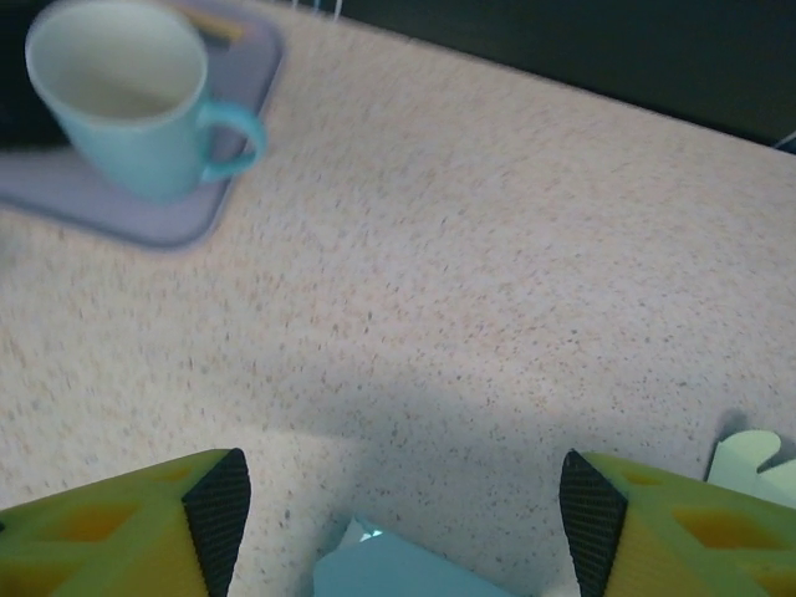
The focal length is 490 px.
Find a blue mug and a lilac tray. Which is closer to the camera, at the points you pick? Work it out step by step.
Blue mug: pixel (117, 67), depth ≈ 25.8 cm
Lilac tray: pixel (54, 185), depth ≈ 31.7 cm
Compare the depths: 25.8 < 31.7
Closer to the camera: blue mug
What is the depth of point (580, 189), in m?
0.442
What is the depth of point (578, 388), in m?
0.380
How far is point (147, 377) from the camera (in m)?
0.302
